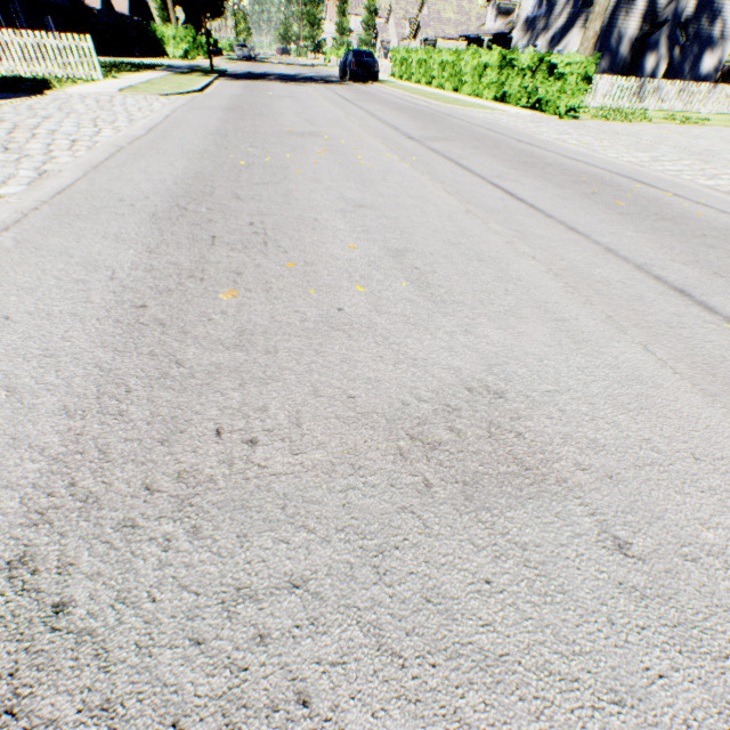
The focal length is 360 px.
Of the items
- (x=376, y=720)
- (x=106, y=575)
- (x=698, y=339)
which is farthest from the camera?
(x=698, y=339)

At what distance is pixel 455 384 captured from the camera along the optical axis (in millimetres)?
1968

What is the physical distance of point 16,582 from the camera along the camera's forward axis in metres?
1.14

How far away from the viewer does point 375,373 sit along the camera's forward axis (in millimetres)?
2002

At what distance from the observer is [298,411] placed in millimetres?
1766

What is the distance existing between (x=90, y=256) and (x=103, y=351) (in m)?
1.31

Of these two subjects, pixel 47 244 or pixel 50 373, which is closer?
pixel 50 373

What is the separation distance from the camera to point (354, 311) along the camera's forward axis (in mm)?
2465

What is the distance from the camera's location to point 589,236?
3.86m

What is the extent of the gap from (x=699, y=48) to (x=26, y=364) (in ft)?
125

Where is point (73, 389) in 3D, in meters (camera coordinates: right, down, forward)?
(-1.43, 0.12, 1.80)

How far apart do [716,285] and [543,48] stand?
111 feet

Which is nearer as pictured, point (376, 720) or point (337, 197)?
point (376, 720)

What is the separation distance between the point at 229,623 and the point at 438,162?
6899mm

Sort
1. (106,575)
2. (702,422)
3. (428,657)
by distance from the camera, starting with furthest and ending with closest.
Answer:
(702,422), (106,575), (428,657)

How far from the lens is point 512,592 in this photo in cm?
121

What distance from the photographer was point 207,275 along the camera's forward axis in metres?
2.70

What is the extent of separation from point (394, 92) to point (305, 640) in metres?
23.1

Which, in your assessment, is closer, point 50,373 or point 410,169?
point 50,373

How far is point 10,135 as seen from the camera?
5.61m

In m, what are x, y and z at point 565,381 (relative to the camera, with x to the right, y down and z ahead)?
(1.12, 0.09, 2.04)

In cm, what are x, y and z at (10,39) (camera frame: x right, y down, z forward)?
(-1211, -1113, 1248)

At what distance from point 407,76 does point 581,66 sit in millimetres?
17232
